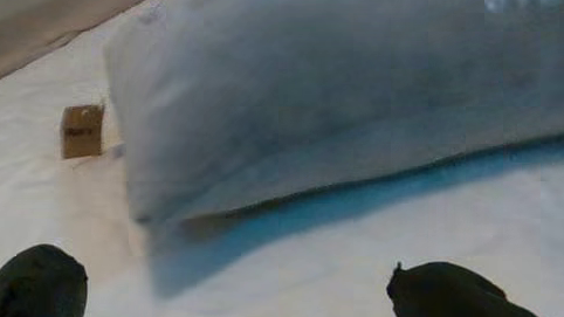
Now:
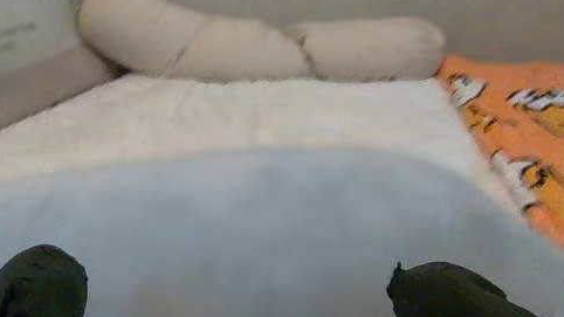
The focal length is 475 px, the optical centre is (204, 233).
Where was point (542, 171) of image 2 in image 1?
out of view
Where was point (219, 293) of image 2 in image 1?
out of view
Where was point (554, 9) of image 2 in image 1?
out of view
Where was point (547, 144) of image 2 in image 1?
out of view
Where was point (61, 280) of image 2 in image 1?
on the gripper
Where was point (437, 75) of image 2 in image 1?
out of view
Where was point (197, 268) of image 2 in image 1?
out of view
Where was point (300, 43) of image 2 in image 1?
out of view
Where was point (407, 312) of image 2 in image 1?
on the gripper
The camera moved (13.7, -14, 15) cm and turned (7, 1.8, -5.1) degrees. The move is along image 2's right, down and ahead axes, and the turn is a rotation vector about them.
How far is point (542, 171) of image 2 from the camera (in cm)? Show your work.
Match in image 1: out of view, so can't triangulate
Depth ≈ 50.1 cm
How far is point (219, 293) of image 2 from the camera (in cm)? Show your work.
Match in image 1: out of view, so can't triangulate
Depth ≈ 14.4 cm
